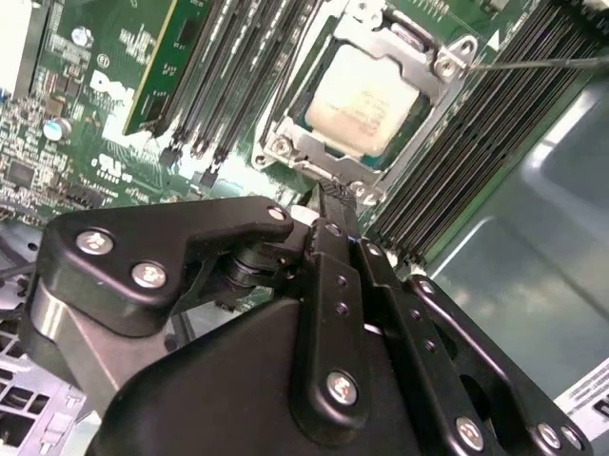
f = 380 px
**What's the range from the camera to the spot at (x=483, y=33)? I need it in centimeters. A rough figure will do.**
17 centimeters

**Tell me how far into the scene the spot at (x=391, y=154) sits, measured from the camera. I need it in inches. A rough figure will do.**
8 inches

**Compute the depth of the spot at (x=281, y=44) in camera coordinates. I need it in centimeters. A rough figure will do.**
17 centimeters

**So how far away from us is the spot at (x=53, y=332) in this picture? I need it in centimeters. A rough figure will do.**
7 centimeters

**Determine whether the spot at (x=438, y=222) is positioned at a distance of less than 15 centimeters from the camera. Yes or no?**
no

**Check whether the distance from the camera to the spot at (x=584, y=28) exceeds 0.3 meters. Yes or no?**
no

